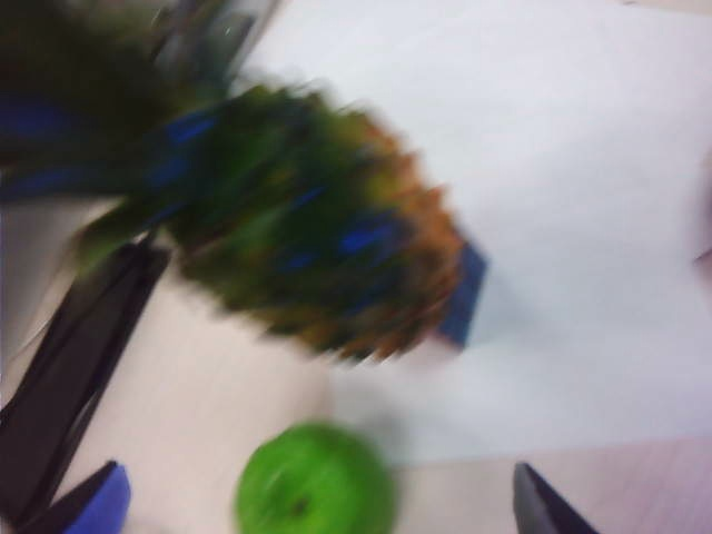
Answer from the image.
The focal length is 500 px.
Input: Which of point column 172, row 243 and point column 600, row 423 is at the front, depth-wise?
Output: Point column 172, row 243
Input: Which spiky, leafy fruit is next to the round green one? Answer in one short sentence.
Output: A pineapple is next to the round green fruit.
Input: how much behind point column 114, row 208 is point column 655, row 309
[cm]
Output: Approximately 12.1 centimetres
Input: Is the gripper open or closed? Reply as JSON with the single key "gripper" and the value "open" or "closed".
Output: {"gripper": "open"}
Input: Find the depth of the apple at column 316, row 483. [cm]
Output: Approximately 23.4 centimetres
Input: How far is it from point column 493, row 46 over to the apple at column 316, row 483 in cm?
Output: Approximately 29.5 centimetres
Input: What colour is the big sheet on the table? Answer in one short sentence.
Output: The big sheet is white.
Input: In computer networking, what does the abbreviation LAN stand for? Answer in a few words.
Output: Local area network
